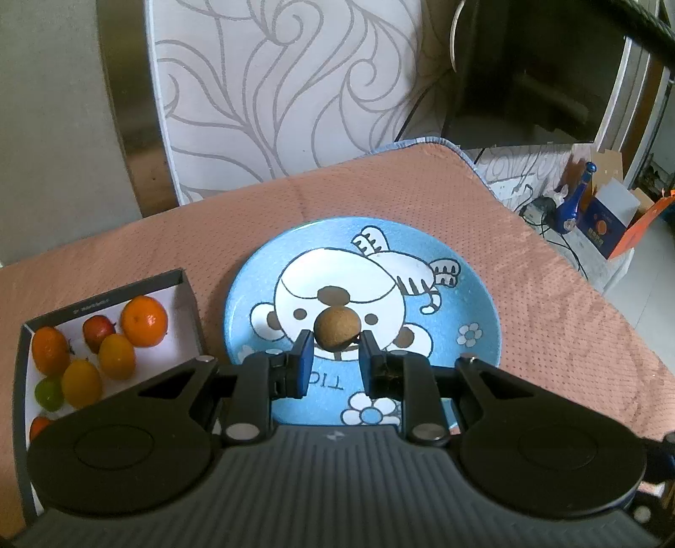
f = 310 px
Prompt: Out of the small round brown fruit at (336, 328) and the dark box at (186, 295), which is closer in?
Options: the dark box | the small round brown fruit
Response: the small round brown fruit

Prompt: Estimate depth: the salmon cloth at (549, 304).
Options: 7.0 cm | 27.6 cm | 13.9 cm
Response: 27.6 cm

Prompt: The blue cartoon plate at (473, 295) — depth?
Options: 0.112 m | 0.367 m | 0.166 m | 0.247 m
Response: 0.247 m

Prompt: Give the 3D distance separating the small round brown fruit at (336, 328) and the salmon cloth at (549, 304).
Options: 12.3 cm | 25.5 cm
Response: 25.5 cm

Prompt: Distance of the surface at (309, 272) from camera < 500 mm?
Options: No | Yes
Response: Yes

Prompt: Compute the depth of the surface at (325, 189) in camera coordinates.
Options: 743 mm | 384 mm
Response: 384 mm

